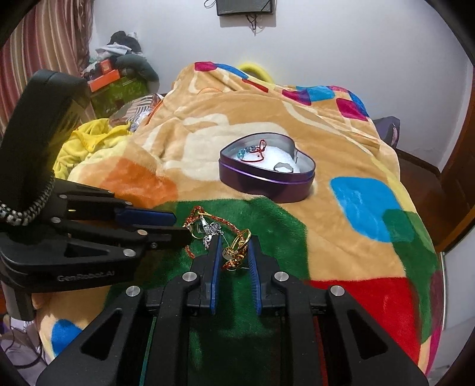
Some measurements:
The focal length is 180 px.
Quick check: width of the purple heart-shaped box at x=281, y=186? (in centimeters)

10.1 centimeters

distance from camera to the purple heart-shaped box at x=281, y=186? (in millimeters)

168 millimeters

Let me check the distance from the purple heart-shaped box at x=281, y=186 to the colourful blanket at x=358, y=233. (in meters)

0.091 meters

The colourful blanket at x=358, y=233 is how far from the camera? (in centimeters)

14.1 centimeters

